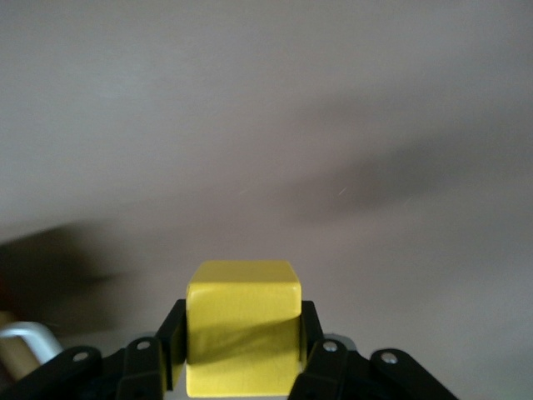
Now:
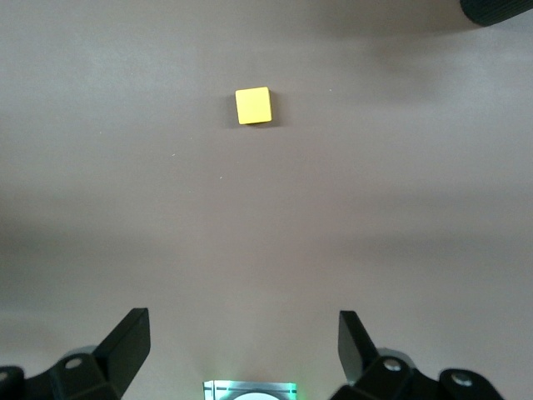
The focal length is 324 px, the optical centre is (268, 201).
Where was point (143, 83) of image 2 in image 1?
[286, 113]
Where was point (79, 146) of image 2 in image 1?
[217, 215]
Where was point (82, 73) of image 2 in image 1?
[203, 124]
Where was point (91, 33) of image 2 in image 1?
[203, 68]
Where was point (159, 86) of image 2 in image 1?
[308, 110]
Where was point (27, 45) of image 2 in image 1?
[125, 111]
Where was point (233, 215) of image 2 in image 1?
[427, 243]
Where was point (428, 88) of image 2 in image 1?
out of view
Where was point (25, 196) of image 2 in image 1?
[164, 290]
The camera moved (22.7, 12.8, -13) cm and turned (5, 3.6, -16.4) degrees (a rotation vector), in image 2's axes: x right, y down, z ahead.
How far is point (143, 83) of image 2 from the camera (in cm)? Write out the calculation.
Match in image 1: (286, 113)
Lens distortion: small
Without the rotation = (286, 113) rotated by (-5, -3.6, 16.4) degrees = (285, 148)
Parallax in x = 285 - 143 = 142 px
Pixels from centre = 285 - 268 = 17 px
Depth = (focal length × move right - pixels from centre × move ahead) / parallax = (324 × 22.7 - 17 × (-13)) / 142 = (7354.8 - (-221)) / 142 = 7575.8 / 142 = 53.4 cm
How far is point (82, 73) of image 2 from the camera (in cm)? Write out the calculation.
Match in image 1: (203, 124)
Lens distortion: small
Without the rotation = (203, 124) rotated by (-5, -3.6, 16.4) degrees = (204, 134)
Parallax in x = 204 - 82 = 122 px
Pixels from centre = 204 - 268 = -64 px
Depth = (focal length × move right - pixels from centre × move ahead) / parallax = (324 × 22.7 - (-64) × (-13)) / 122 = (7354.8 - 832) / 122 = 6522.8 / 122 = 53.5 cm
